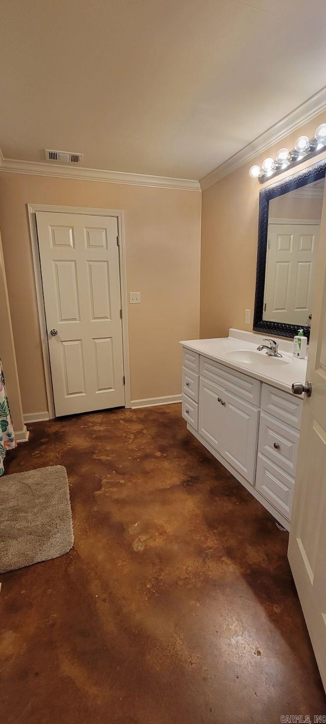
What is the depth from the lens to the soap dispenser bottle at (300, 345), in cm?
200.2
